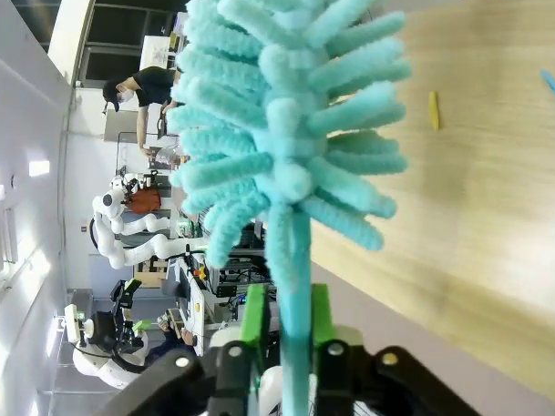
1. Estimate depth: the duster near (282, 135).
9.0cm, roughly.
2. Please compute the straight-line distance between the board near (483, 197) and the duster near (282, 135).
Best guess: 11.8cm.
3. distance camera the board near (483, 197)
Roughly 14.5cm from the viewpoint.
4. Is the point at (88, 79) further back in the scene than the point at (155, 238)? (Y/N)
Y
